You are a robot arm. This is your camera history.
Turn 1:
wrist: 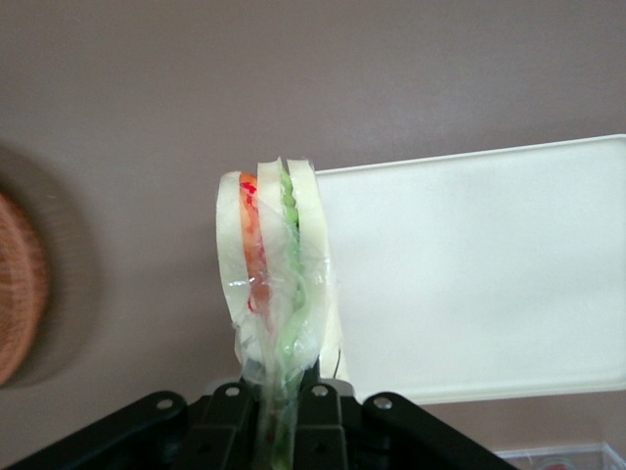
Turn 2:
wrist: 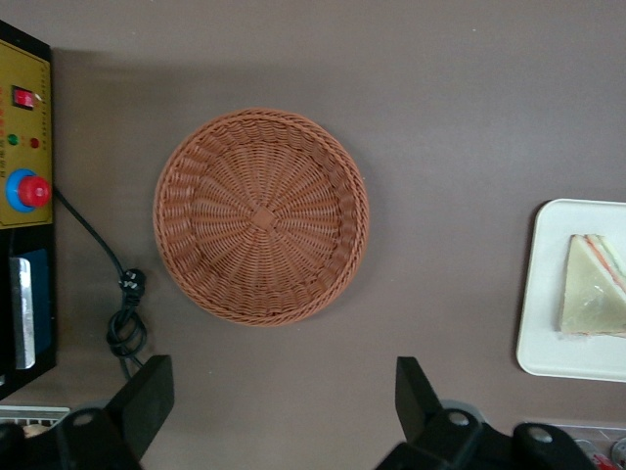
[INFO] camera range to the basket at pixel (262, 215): 550 mm
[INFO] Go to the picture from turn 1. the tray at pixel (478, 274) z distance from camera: 399 mm
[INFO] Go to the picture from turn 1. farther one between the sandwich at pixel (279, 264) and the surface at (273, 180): the surface at (273, 180)
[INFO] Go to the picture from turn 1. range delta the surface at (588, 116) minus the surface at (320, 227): 205 mm
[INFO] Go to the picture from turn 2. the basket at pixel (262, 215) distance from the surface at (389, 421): 379 mm
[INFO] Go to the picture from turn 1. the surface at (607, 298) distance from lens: 394 mm
